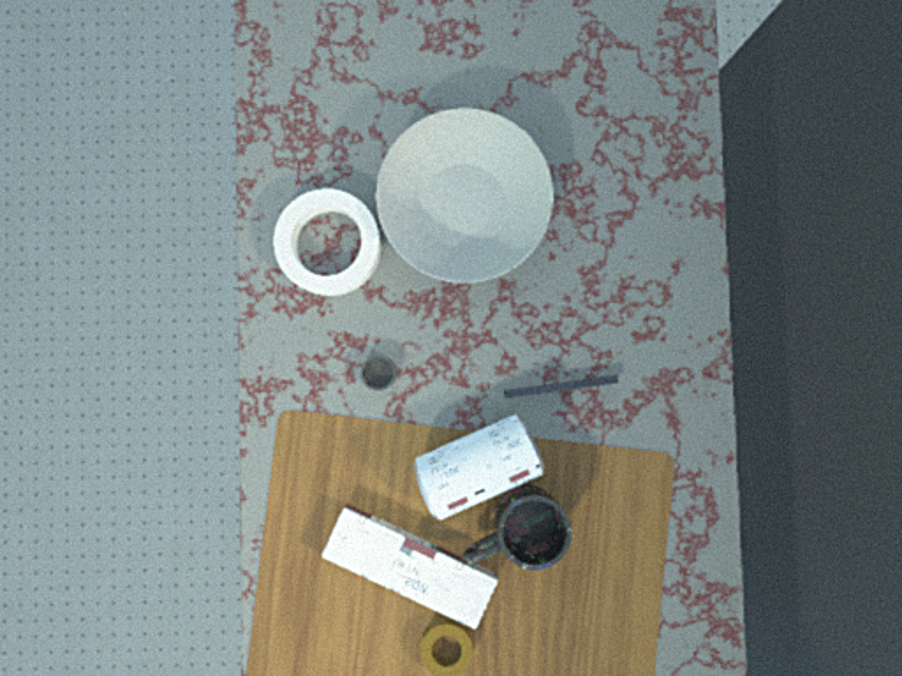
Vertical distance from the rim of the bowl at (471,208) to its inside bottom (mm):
43
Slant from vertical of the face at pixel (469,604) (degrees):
90
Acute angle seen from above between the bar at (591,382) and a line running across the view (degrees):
8
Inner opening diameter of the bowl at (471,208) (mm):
180
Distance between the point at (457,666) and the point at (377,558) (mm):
138
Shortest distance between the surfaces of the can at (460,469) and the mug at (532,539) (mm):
8
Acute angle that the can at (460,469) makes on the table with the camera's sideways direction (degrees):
24
